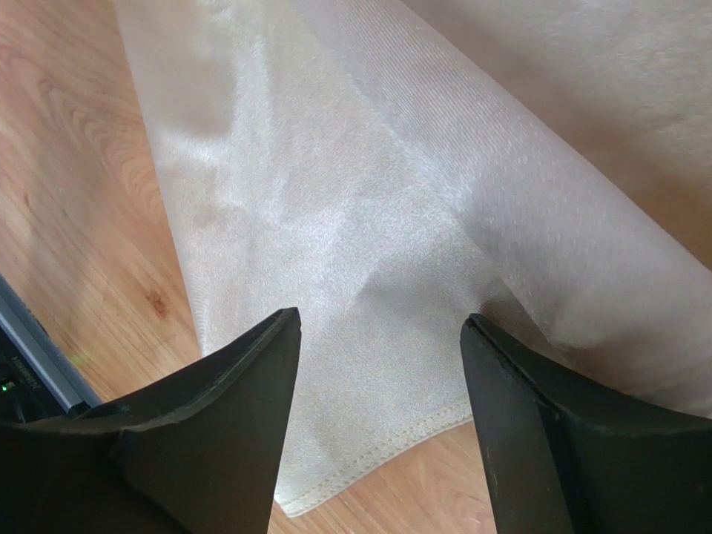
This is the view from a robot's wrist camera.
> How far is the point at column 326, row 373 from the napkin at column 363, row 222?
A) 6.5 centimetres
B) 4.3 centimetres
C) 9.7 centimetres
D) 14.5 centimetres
A)
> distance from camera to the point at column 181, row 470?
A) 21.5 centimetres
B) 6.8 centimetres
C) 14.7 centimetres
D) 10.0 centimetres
B)
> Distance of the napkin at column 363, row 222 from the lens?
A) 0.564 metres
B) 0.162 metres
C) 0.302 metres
B)
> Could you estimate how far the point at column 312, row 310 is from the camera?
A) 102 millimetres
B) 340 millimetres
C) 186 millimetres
C)
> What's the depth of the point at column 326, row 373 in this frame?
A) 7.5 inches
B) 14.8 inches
A)
